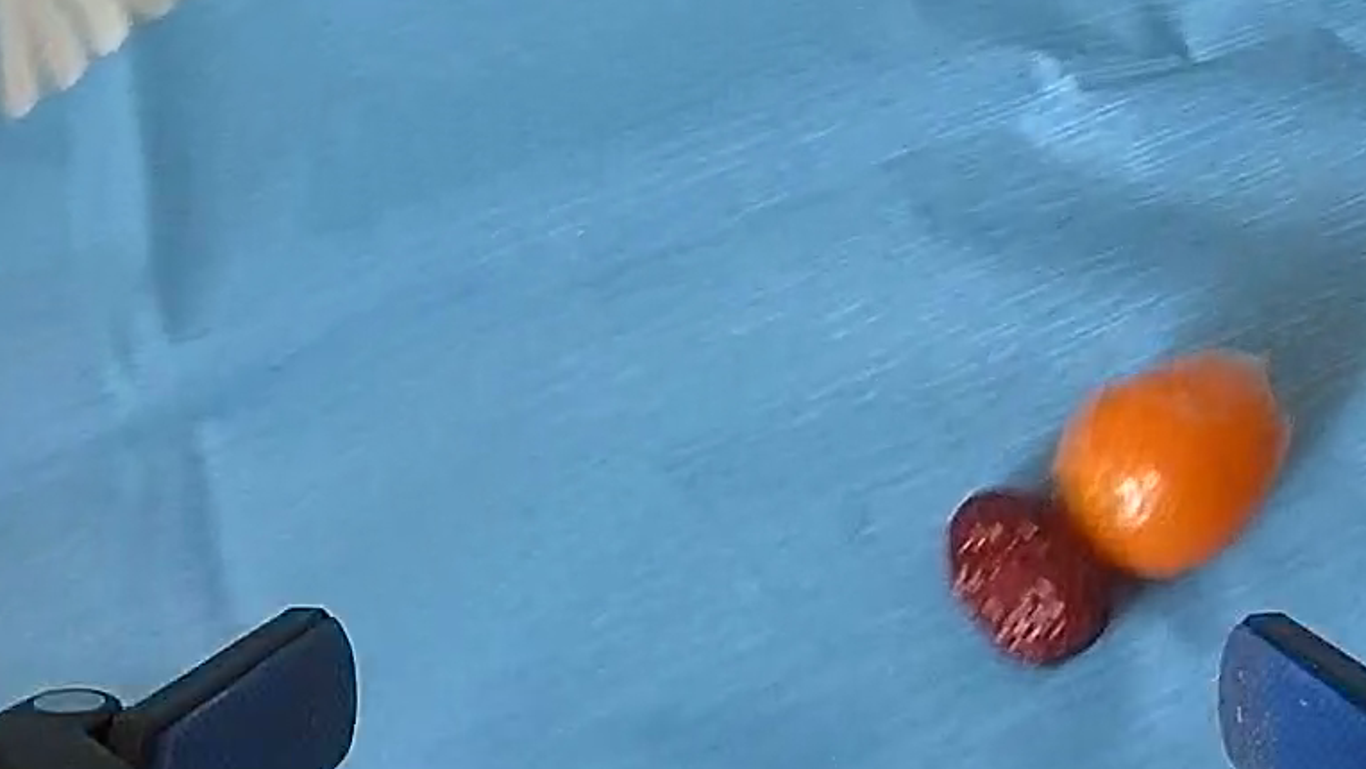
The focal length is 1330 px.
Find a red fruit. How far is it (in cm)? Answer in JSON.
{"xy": [1028, 580], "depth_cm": 21.2}
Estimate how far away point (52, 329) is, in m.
0.259
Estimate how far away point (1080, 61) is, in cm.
28.2
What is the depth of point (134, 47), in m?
0.300
